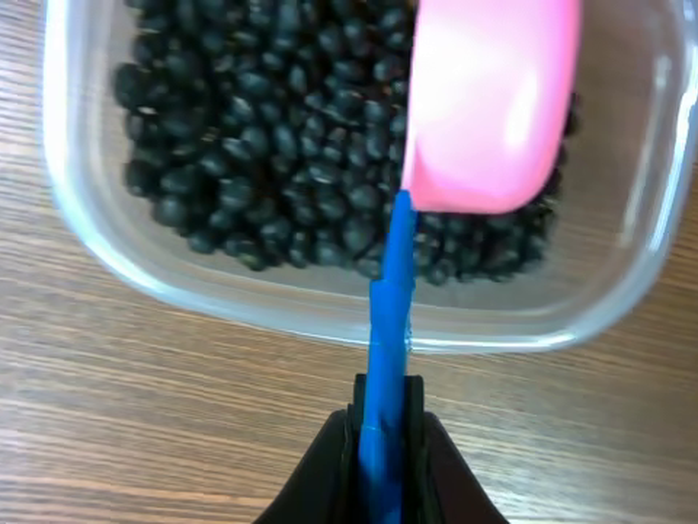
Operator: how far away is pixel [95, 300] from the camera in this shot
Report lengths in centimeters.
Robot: 18.8 cm
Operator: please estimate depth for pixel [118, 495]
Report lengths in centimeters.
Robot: 20.1 cm
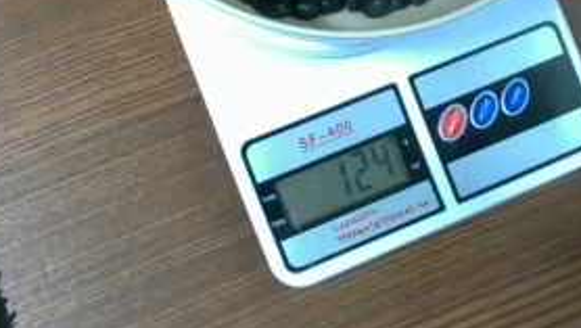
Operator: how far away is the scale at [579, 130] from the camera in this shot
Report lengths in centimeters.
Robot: 27.4 cm
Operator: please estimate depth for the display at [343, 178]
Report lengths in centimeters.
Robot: 27.2 cm
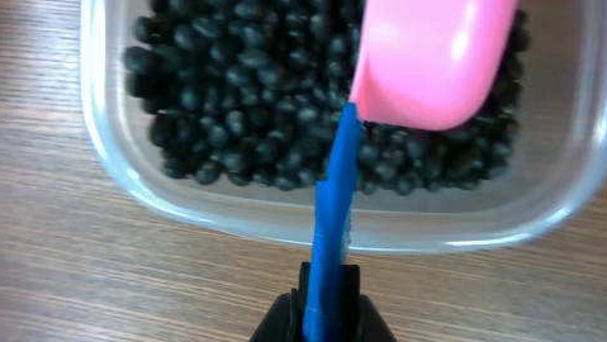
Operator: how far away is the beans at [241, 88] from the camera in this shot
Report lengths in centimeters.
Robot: 14.9 cm
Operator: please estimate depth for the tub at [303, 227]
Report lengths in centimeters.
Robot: 12.8 cm
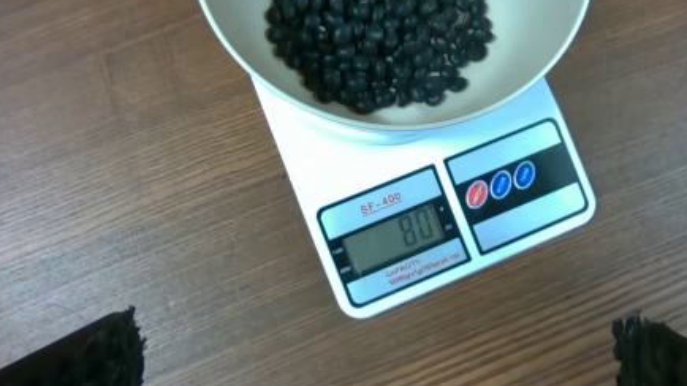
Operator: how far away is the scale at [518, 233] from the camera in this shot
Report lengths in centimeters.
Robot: 27.2 cm
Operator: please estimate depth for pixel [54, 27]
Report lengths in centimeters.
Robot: 31.1 cm
